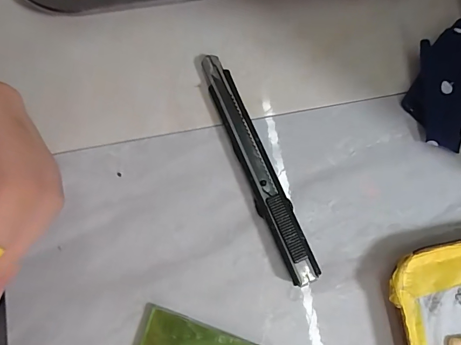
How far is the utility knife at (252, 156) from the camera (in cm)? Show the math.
Edge pixels: (202, 56), (310, 283)
Real span across the line of sight ~ 13.8 cm
Apparent span = sqrt((310 - 202)**2 + (283 - 56)**2) = 251 px
Focal length ~ 360 px
Depth = focal length * real span / apparent span = 360 * 13.8 / 251 = 19.8 cm
